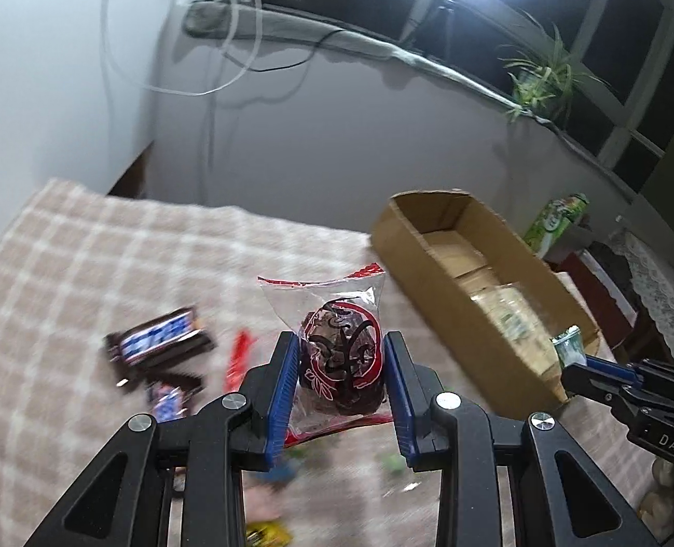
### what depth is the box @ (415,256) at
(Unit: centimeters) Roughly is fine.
28 centimeters

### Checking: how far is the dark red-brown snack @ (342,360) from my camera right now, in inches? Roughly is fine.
4 inches

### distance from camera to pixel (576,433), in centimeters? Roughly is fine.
24 centimeters

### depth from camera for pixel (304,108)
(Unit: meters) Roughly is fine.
0.60 meters

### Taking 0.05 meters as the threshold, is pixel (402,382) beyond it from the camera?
Yes

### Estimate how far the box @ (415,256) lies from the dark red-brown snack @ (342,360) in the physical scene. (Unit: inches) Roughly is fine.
8 inches

